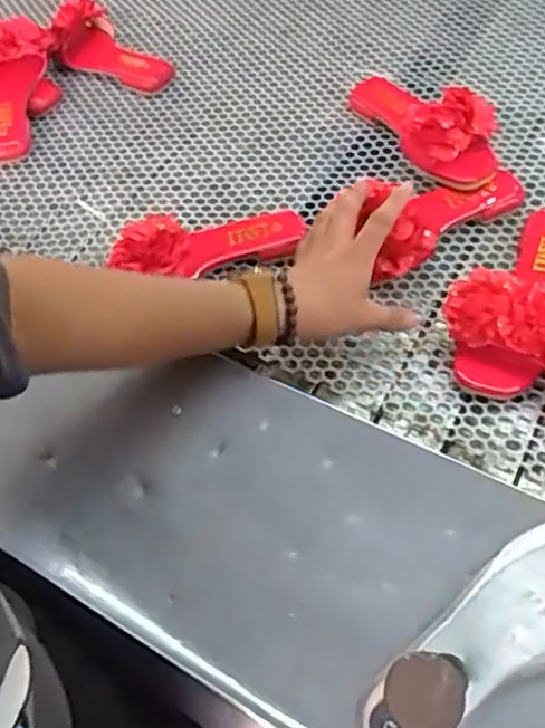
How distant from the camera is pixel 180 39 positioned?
3.577 ft

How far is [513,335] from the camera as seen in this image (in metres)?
0.654

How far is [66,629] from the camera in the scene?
1.894 feet

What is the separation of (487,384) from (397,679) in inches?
12.84

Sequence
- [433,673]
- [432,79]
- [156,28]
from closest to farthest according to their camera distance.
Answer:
1. [433,673]
2. [432,79]
3. [156,28]

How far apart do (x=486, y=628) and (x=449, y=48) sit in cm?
83.4

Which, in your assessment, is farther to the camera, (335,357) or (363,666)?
(335,357)

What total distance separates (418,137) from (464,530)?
0.445 metres

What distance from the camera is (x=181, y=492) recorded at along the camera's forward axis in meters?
0.616

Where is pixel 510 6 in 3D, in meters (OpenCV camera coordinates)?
(0.353, -0.531, 1.051)

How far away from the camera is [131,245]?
0.713m

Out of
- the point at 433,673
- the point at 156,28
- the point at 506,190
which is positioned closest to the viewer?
the point at 433,673

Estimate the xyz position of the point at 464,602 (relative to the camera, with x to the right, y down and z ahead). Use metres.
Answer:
(0.140, 0.174, 0.536)

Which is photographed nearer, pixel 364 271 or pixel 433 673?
pixel 433 673

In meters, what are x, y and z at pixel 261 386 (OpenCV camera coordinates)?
(-0.010, 0.020, 0.636)

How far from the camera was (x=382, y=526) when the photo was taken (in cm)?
57.5

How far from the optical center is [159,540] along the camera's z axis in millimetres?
597

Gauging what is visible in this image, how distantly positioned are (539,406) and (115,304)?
0.389 metres

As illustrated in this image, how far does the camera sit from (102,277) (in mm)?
585

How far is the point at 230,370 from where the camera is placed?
2.135 feet

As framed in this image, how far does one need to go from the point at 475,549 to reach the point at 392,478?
3.22 inches

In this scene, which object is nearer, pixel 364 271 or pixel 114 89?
pixel 364 271

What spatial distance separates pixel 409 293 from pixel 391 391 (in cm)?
12.6
